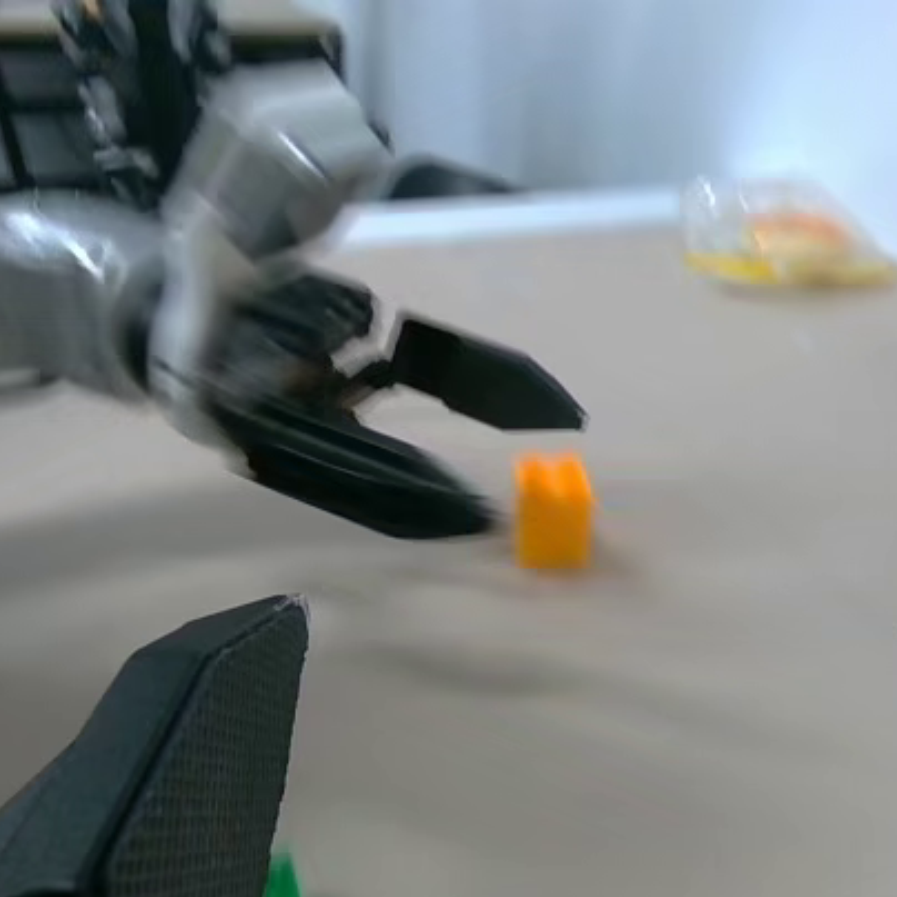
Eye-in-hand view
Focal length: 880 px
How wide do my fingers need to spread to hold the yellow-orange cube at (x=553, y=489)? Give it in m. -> 0.031 m.
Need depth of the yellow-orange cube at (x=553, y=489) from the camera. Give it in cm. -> 35.1 cm.
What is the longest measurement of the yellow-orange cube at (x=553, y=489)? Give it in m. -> 0.046 m.
